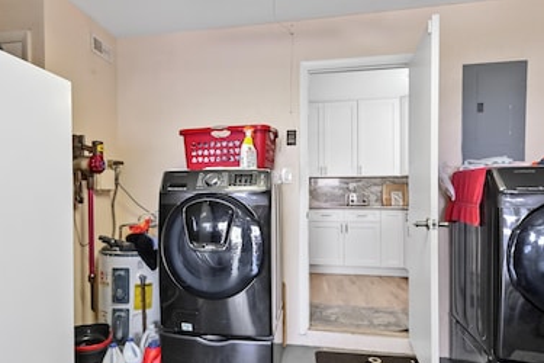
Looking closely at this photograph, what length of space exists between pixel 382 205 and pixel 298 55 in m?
2.98

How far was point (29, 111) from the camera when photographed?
1119 millimetres

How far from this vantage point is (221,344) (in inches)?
75.5

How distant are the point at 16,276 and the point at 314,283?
3889 millimetres

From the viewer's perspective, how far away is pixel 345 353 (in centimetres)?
255

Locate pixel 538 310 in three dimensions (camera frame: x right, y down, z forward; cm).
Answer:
(115, 57, 173)

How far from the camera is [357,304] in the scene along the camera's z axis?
3661 millimetres

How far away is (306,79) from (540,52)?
1.43 metres

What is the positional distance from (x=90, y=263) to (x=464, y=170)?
236cm

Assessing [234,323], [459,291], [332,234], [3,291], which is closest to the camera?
[3,291]

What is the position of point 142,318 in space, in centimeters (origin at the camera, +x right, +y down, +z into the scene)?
(-83, 88, 223)

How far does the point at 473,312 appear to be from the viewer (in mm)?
2053

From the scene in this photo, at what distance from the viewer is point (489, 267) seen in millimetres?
1850

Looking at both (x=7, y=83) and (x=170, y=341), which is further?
(x=170, y=341)

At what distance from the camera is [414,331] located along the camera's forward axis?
2409 mm

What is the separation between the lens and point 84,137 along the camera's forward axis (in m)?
2.39

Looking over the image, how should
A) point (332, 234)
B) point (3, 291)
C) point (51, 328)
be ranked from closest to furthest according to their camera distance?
point (3, 291), point (51, 328), point (332, 234)

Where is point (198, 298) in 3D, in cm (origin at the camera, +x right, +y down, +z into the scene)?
(-41, 64, 194)

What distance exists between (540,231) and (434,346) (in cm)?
71

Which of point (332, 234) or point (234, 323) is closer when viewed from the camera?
point (234, 323)

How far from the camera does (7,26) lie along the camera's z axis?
2.10 meters

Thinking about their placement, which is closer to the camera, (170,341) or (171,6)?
(170,341)

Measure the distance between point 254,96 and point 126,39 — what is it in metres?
1.12
